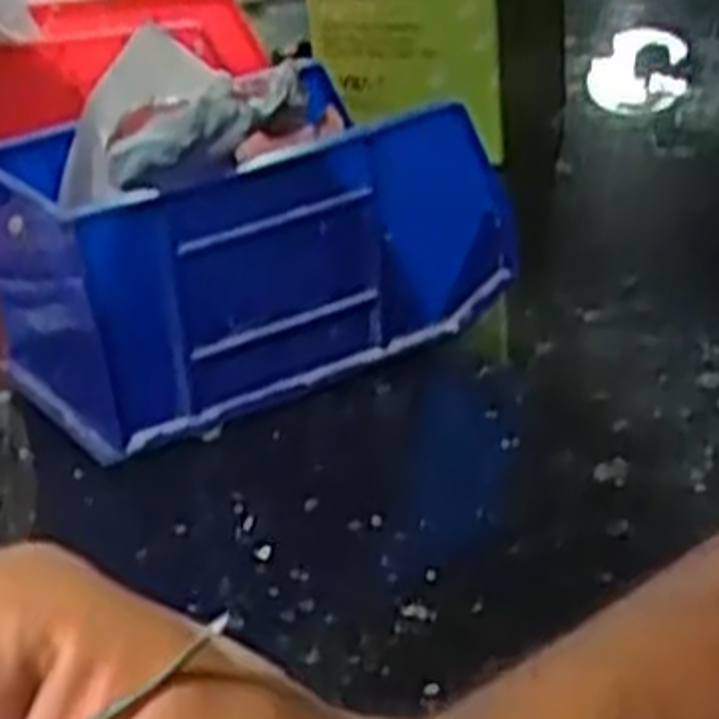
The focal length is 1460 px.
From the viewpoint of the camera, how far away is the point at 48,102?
70.0 centimetres

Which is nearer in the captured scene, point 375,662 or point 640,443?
point 375,662

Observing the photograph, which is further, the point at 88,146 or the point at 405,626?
the point at 88,146

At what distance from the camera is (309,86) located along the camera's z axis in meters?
0.541

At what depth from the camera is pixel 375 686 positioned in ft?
1.183

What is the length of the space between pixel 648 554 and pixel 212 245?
16.8cm

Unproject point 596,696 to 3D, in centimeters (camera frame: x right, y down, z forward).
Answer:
(3.8, 5.4, 23.6)

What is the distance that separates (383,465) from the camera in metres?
0.463

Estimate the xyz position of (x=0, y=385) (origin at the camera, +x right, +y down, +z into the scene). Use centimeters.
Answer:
(-13.5, 0.9, 54.1)

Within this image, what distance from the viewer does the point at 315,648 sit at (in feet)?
1.224

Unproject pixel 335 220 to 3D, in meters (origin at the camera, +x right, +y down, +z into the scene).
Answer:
(-0.008, -0.047, 0.496)

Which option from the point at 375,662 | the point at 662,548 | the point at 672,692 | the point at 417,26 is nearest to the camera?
the point at 672,692

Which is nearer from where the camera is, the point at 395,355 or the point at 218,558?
the point at 218,558

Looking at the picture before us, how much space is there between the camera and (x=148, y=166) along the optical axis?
48.1 cm

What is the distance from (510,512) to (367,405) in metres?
0.087

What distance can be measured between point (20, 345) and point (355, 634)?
22.3cm

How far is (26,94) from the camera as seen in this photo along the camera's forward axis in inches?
27.38

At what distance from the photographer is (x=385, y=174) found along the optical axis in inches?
19.61

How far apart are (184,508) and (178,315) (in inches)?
2.63

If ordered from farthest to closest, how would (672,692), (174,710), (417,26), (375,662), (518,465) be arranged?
(417,26) → (518,465) → (375,662) → (672,692) → (174,710)

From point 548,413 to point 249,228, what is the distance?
11.4 centimetres

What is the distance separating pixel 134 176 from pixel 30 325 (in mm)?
91

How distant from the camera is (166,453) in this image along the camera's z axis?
1.570 feet
